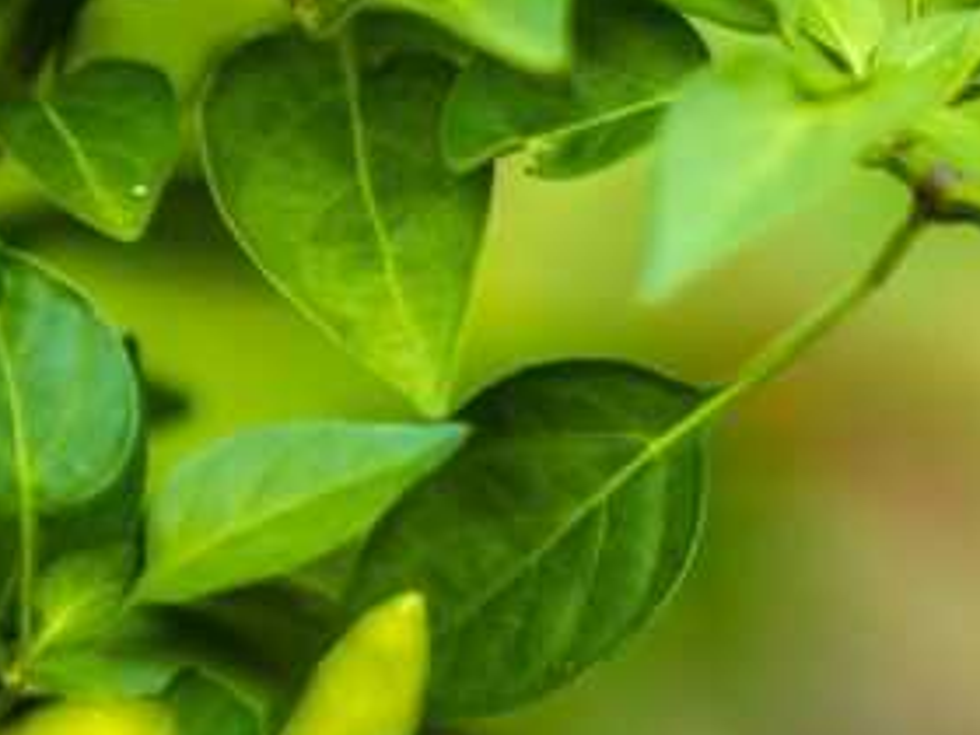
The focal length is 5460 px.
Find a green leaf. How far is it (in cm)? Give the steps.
Pixel: (348, 197)
Endpoints: (264, 43), (446, 407)
Size in pixels = √((446 - 264)² + (407 - 43)²) = 407 px
Actual size ≈ 3.0 cm
Distance from the camera = focal length · actual size / size in pixels = 5460 · 3.0 / 407 = 40.2 cm
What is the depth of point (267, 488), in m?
0.395
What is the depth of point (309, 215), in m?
0.407
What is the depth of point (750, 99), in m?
0.378
